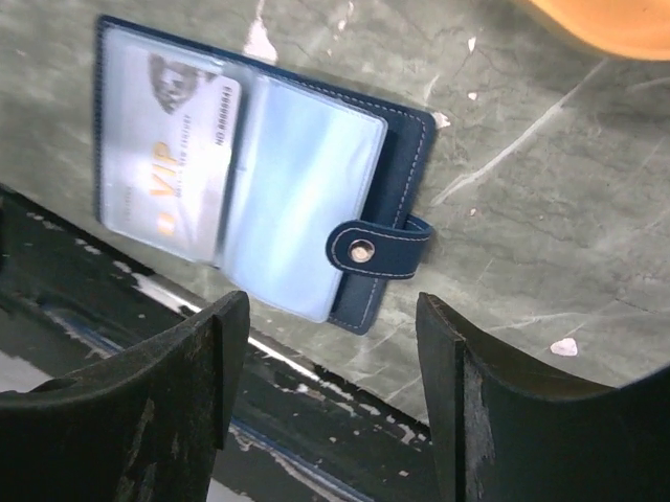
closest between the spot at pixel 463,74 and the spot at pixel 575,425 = The spot at pixel 575,425.
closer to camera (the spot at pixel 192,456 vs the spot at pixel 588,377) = The spot at pixel 192,456.
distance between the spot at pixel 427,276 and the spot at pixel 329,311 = 4.7cm.
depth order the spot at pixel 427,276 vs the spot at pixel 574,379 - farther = The spot at pixel 427,276.
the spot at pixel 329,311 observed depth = 20.8cm.
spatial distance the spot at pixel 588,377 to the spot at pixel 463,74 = 13.3cm.
